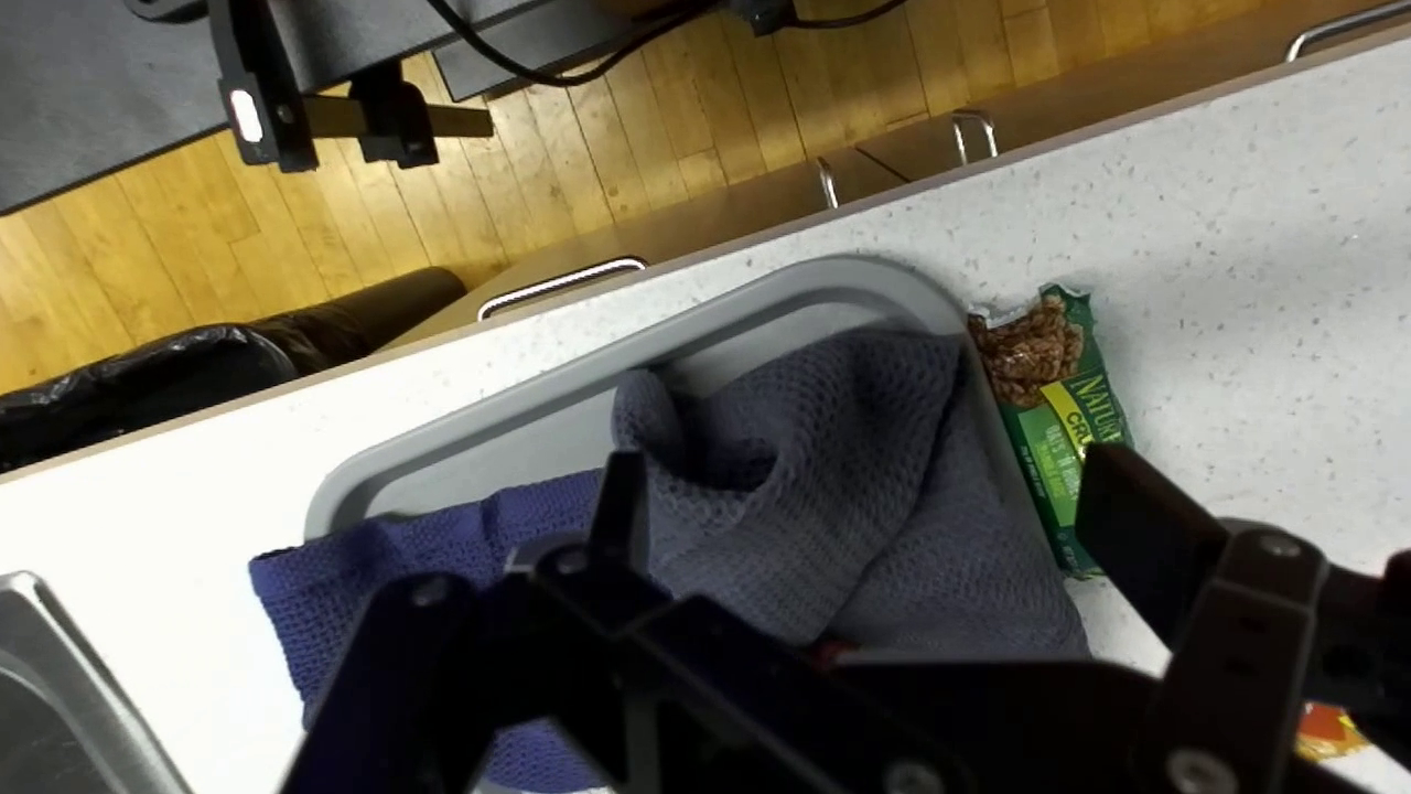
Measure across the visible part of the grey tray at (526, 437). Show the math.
Real span: about 27.6 cm
Edges: (309, 507), (929, 280)
Span in the image = sqrt((929 - 309)^2 + (507 - 280)^2) = 660 px
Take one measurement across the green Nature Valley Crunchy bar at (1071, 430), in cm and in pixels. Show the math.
Real span: about 4.2 cm
Edges: (1014, 449), (1123, 413)
Span in the image = sqrt((1123 - 1014)^2 + (449 - 413)^2) = 115 px
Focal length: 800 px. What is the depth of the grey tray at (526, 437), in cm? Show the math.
Depth = focal length * real span / span in the image = 800 * 27.6 / 660 = 33.5 cm
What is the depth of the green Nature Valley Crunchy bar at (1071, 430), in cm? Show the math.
Depth = focal length * real span / span in the image = 800 * 4.2 / 115 = 29.2 cm
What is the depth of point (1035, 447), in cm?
31.1
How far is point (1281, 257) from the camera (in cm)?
30.3
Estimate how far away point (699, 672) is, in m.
0.084
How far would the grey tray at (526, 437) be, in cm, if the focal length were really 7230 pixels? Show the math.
Depth = focal length * real span / span in the image = 7230 * 27.6 / 660 = 302.3 cm
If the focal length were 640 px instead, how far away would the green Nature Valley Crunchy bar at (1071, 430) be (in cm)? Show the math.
Depth = focal length * real span / span in the image = 640 * 4.2 / 115 = 23.4 cm
